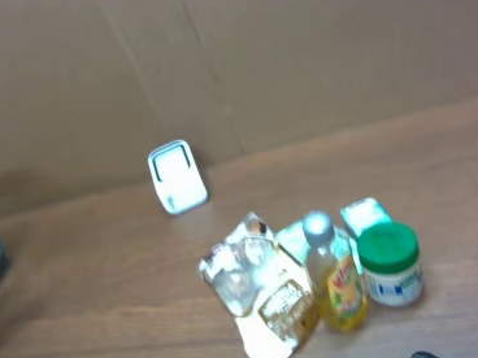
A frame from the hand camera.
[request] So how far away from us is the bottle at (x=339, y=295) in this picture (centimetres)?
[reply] approx. 47.2 cm
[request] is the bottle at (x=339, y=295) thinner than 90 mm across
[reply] yes
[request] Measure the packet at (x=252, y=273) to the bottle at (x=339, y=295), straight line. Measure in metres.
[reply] approx. 0.157 m
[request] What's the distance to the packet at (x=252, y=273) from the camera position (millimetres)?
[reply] approx. 606 mm
